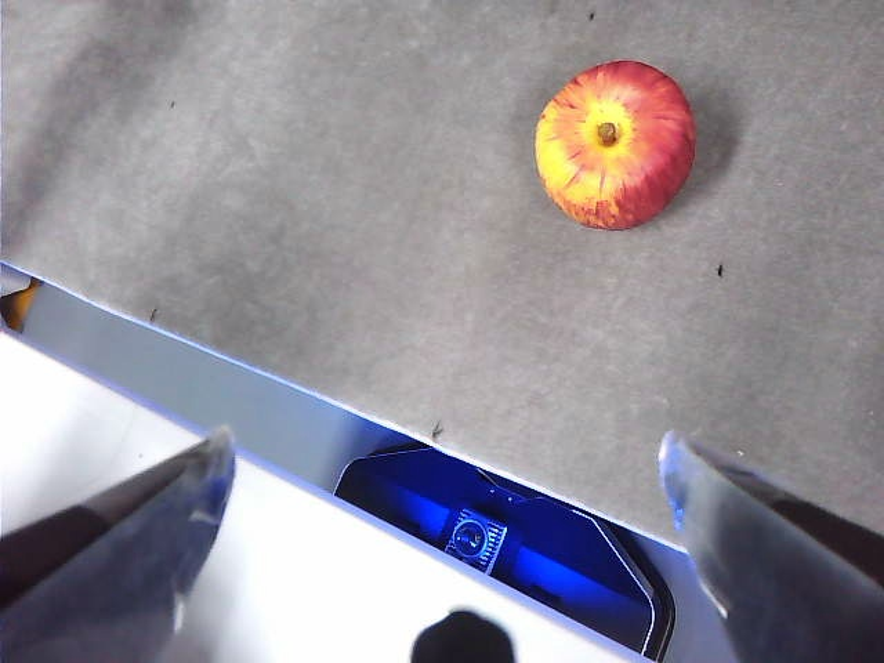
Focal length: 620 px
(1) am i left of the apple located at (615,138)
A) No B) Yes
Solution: B
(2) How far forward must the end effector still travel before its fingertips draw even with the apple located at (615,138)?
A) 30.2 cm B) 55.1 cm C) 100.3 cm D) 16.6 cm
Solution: D
